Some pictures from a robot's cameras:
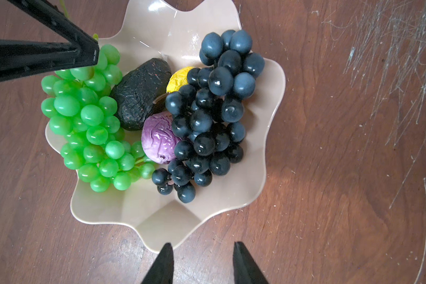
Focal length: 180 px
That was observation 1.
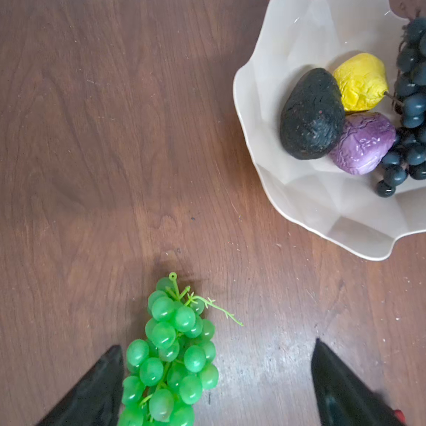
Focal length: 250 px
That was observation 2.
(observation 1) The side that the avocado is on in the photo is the left.
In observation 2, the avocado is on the right.
